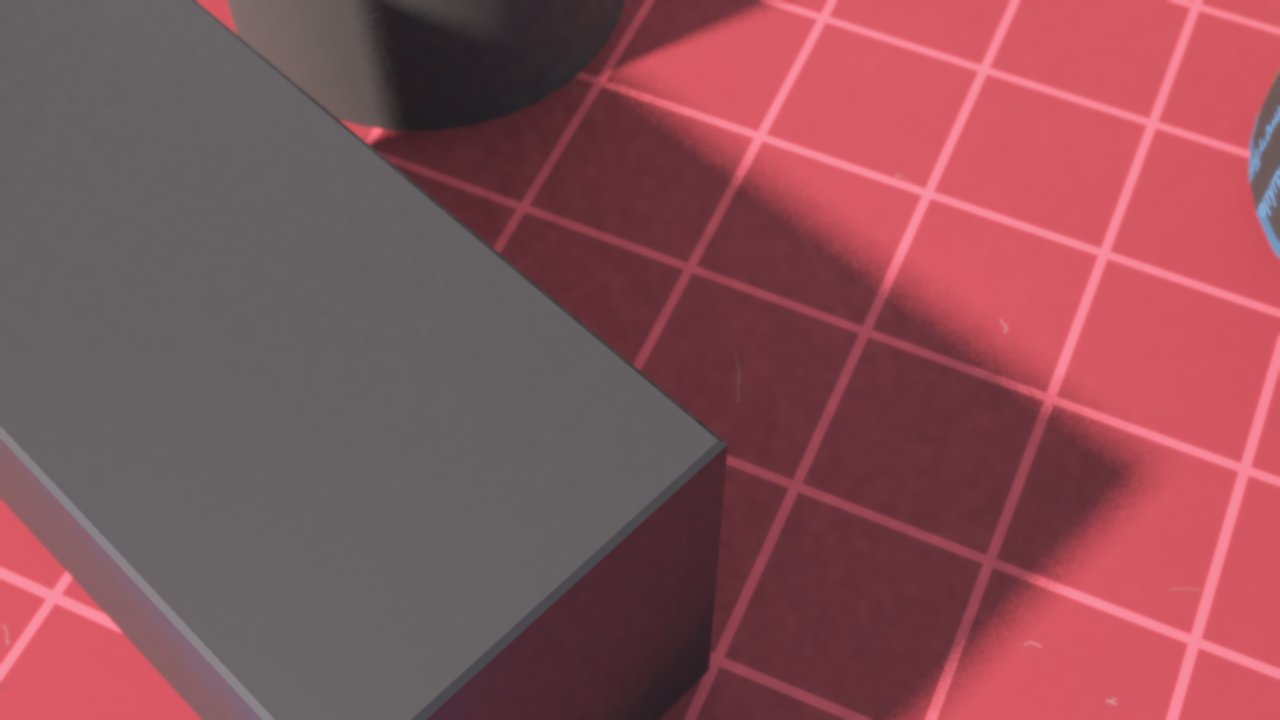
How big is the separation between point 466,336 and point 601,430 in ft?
0.07

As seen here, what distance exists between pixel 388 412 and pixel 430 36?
109mm

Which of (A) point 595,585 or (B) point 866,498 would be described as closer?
(A) point 595,585

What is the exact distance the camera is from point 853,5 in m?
0.31

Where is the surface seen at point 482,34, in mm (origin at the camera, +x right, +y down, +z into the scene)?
(-27, -55, 280)

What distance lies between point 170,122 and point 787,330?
0.357 feet

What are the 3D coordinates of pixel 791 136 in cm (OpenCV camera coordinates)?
(2.7, -4.0, 29.6)

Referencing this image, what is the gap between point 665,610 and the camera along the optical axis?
0.21 m

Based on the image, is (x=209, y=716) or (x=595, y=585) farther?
(x=209, y=716)

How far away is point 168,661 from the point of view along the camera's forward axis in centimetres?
21.2

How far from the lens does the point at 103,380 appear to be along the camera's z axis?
0.19m

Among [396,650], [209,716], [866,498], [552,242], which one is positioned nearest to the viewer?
[396,650]

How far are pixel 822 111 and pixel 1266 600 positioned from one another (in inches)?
4.46

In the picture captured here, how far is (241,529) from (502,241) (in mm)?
114

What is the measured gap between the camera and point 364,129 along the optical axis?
297mm

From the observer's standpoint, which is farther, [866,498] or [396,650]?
[866,498]

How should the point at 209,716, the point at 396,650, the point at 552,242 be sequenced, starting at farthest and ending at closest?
the point at 552,242 → the point at 209,716 → the point at 396,650

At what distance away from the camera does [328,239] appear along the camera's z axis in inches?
7.83

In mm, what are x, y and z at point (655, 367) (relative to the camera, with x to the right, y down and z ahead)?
(3, 1, 270)

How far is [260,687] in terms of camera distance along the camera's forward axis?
0.553 feet

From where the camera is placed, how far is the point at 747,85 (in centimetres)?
30.2

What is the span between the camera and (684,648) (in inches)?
8.81

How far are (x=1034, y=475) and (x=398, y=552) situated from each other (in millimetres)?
120
